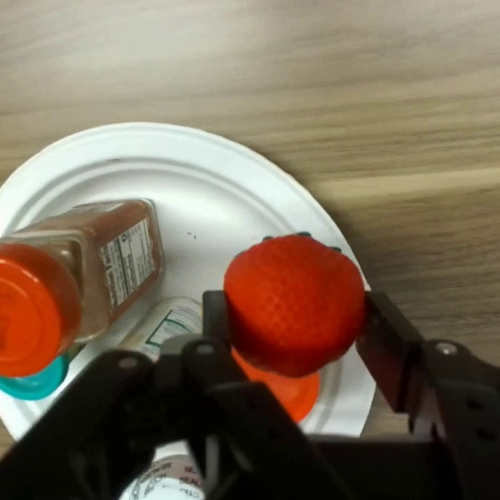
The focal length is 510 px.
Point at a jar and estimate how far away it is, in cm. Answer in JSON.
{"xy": [38, 296], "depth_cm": 16.2}
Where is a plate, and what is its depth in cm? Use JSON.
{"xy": [230, 200], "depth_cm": 23.9}
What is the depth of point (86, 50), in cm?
24.6
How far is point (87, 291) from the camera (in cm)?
18.3
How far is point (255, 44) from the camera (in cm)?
22.7
